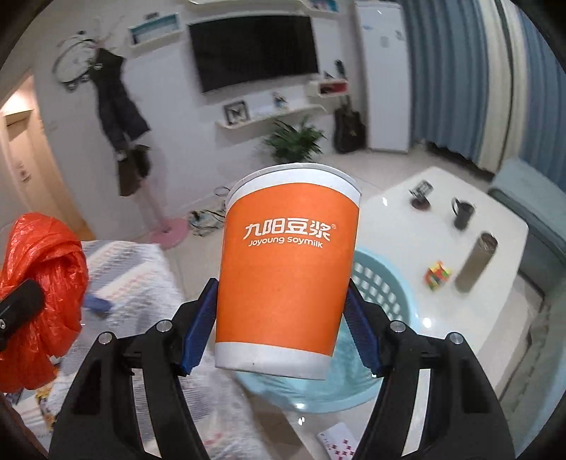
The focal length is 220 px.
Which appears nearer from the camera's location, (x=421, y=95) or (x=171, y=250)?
(x=171, y=250)

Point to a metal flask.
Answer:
[476,262]

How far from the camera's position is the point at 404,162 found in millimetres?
1861

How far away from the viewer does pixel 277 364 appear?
70 mm

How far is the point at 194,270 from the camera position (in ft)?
4.055

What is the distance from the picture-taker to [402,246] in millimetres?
634

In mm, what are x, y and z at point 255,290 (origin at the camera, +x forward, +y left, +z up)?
(85, 11, -24)

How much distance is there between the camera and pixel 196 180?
1.679 m

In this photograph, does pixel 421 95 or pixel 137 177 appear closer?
pixel 137 177

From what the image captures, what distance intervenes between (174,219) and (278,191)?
70.79 inches

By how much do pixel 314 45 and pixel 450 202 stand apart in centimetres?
171.6

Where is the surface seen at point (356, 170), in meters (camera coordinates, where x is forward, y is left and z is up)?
(1.866, -0.673, 0.550)

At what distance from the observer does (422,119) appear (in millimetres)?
1794

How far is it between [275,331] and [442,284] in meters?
0.639

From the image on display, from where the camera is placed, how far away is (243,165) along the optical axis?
1.817 metres

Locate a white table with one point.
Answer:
(495,283)

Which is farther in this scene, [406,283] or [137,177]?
[137,177]

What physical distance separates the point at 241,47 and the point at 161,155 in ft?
3.402

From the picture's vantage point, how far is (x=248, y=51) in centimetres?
123.3

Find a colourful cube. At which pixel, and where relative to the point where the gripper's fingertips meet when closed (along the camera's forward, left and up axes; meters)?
[439, 276], offset (0.338, -0.421, -0.087)

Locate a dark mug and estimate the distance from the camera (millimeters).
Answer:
[463, 212], 578 millimeters

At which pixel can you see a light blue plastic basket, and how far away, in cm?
[386, 283], 30.7 cm
